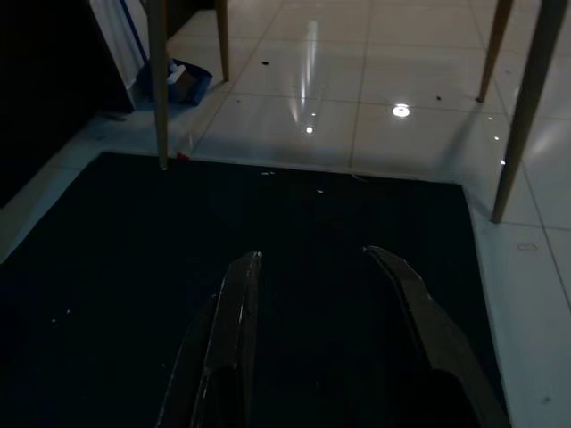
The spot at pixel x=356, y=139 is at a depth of 1.302 m.
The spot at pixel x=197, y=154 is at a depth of 1.284 m.
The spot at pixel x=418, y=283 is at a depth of 0.085 m.
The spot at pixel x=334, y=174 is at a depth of 1.182 m.
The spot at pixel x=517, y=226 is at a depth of 1.011 m.
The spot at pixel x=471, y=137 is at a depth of 1.279 m.
